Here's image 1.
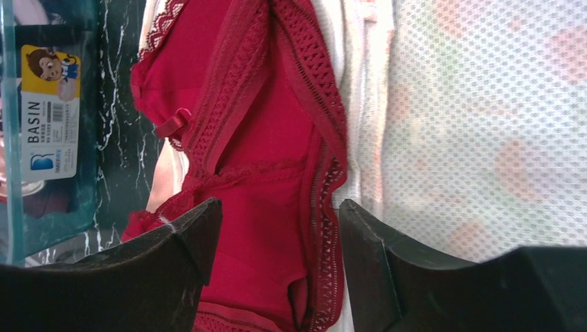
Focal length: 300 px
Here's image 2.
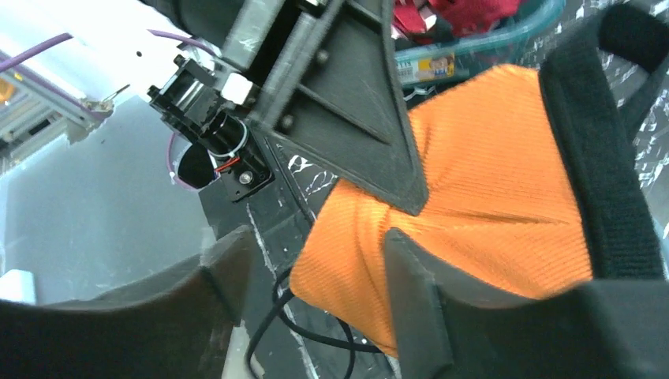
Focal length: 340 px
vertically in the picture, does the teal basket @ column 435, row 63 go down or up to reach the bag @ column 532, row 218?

down

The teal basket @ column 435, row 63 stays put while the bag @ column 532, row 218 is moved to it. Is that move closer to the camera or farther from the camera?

farther

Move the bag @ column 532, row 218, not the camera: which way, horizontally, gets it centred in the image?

left

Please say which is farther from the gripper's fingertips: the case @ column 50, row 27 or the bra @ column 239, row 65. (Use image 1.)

case

